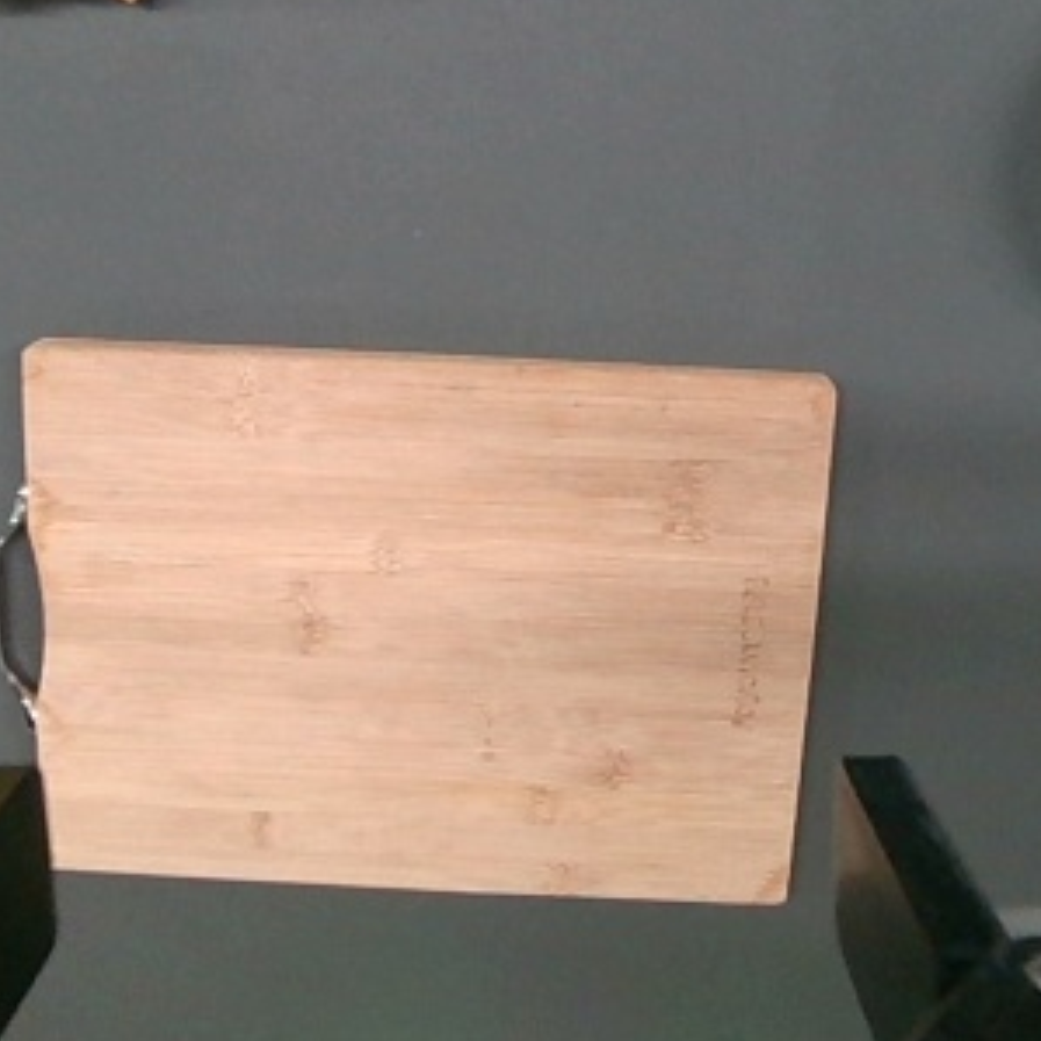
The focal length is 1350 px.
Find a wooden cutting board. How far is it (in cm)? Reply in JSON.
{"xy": [402, 621], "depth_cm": 57.1}
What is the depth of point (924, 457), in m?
0.563
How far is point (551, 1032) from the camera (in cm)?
61.8
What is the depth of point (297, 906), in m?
0.607
